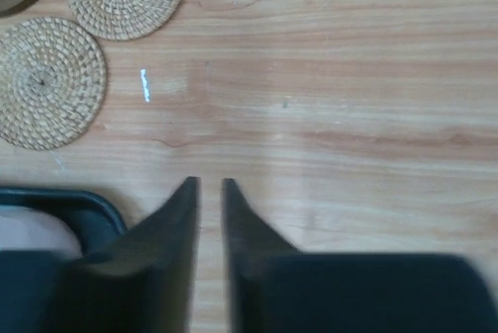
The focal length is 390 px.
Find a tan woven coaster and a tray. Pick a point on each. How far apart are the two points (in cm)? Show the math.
Tan woven coaster: pixel (42, 83), depth: about 30.3 cm
Tray: pixel (93, 218), depth: about 28.7 cm
Difference in the image plane: about 11.3 cm
Depth difference = 30.3 - 28.7 = 1.6 cm
Distance = sqrt(difference in the image plane^2 + depth difference^2) = sqrt(11.3^2 + 1.6^2) = 11.4 cm
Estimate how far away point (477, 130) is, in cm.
26.7
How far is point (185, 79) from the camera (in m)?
0.293
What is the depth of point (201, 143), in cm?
28.6
